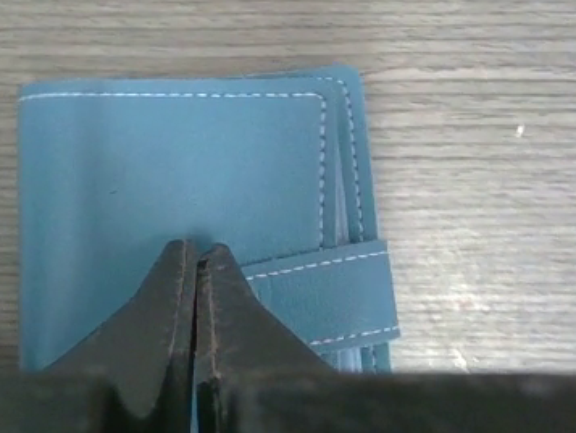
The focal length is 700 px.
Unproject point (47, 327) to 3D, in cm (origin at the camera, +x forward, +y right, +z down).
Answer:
(15.0, -5.3, 2.4)

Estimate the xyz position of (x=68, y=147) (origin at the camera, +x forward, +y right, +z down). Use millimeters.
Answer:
(150, -49, -15)

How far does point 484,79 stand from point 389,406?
14.9 cm

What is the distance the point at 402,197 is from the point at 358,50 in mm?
37

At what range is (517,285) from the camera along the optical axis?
17.2 centimetres

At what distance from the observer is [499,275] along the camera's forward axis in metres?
0.172

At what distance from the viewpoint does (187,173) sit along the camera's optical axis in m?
0.151

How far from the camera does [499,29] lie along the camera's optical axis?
172 mm

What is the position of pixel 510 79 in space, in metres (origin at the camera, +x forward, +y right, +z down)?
(0.172, 0.053, -0.033)

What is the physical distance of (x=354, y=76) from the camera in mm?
158

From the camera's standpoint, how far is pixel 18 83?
161 mm

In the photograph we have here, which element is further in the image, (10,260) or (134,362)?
(10,260)

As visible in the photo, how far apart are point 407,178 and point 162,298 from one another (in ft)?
0.267

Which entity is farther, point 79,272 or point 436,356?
point 436,356

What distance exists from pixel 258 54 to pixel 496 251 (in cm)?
7.3

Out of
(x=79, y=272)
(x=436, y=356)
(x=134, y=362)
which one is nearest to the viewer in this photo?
(x=134, y=362)

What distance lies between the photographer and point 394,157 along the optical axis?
0.557 feet

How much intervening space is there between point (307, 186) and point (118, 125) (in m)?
0.044

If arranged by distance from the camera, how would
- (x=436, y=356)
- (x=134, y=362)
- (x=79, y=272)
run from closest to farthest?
1. (x=134, y=362)
2. (x=79, y=272)
3. (x=436, y=356)

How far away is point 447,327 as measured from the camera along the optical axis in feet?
0.560

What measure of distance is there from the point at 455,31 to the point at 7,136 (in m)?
0.111

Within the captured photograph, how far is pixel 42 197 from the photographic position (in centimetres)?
14.9
